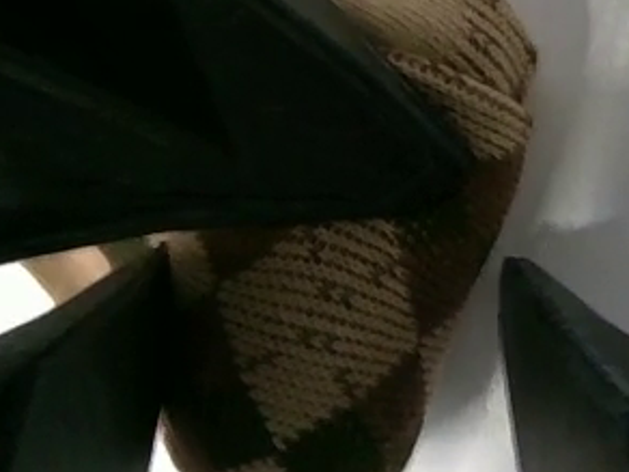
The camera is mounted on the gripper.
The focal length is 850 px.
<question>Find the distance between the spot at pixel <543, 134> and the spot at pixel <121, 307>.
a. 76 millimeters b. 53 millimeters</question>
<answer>a</answer>
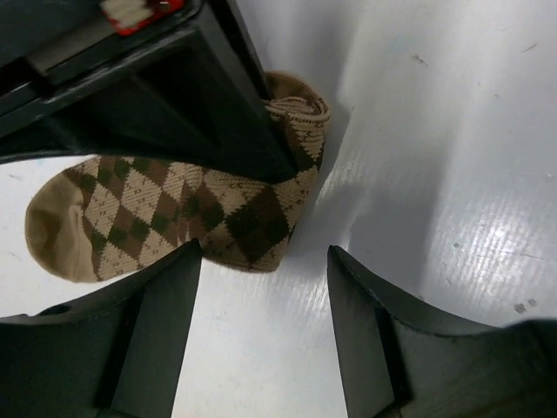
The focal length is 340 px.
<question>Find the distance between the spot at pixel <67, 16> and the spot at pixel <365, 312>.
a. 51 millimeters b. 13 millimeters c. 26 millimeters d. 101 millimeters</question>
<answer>d</answer>
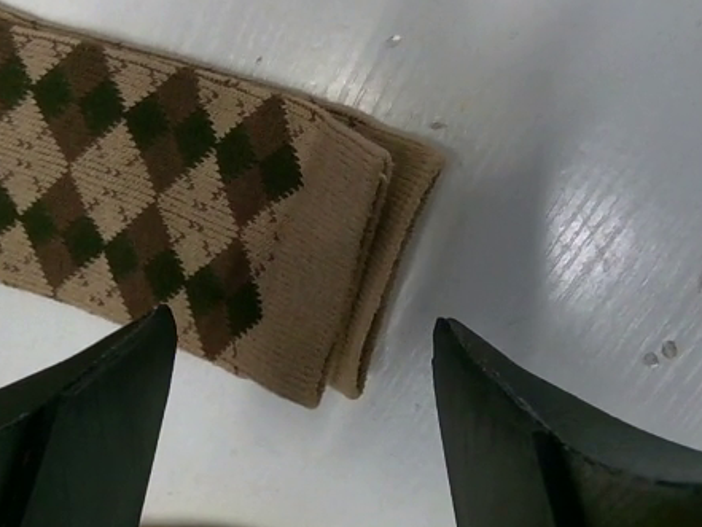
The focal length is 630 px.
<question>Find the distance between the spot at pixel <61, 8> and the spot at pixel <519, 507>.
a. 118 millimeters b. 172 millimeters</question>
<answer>b</answer>
